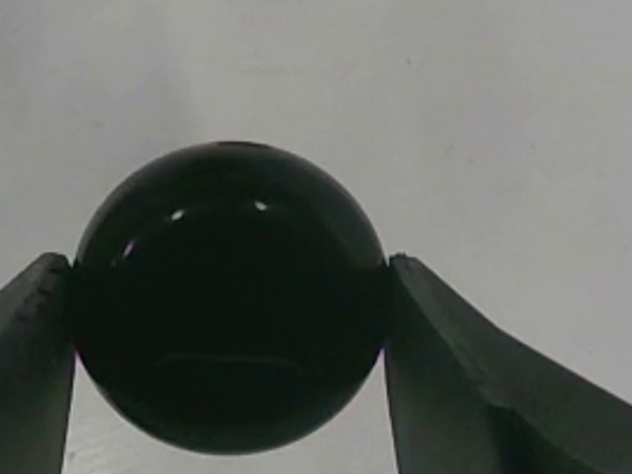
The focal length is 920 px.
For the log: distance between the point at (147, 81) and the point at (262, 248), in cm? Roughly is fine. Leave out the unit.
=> 19
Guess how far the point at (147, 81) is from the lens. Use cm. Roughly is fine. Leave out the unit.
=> 31
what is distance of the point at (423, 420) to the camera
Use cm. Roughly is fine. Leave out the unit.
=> 12
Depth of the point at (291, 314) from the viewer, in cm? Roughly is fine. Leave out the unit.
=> 14
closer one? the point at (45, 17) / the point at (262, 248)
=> point at (262, 248)
